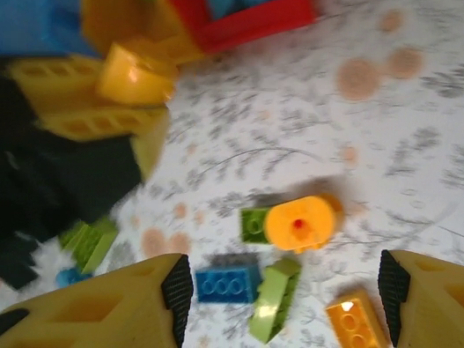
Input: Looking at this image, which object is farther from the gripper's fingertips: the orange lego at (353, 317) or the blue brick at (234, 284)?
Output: blue brick
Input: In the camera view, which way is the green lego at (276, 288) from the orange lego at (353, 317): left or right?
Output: left
